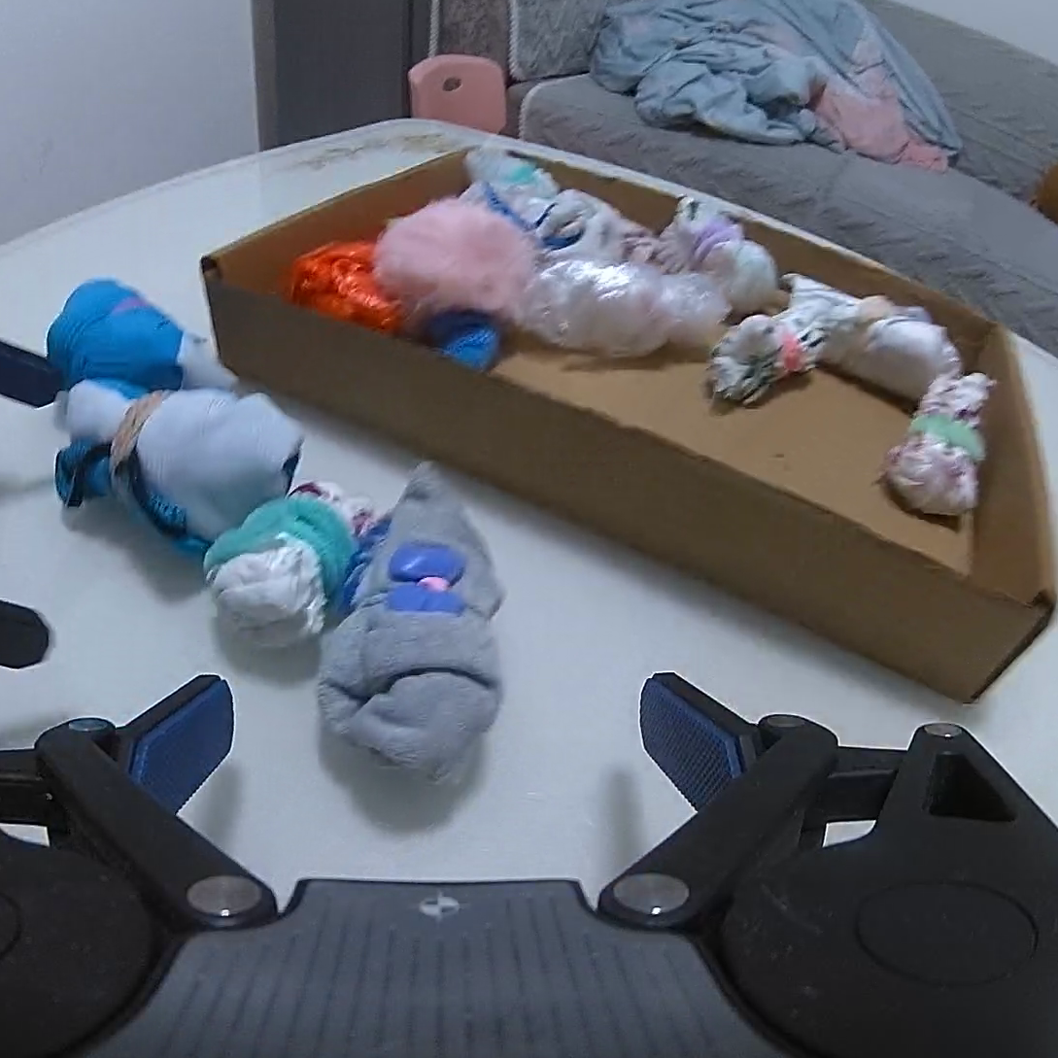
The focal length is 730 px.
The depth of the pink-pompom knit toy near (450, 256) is 0.279 meters.
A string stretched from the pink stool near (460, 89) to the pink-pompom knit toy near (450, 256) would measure 1.047 meters.
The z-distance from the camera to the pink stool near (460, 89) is 1.105 meters.
